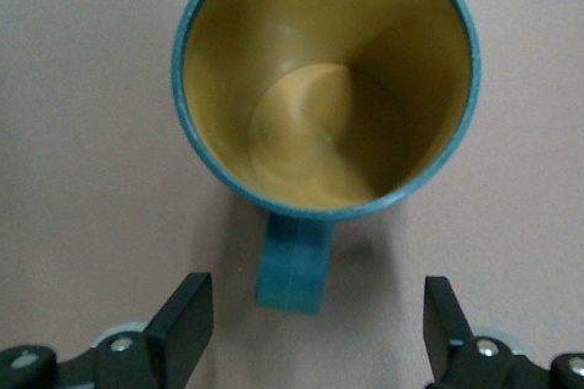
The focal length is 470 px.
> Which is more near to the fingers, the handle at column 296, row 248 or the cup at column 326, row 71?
handle
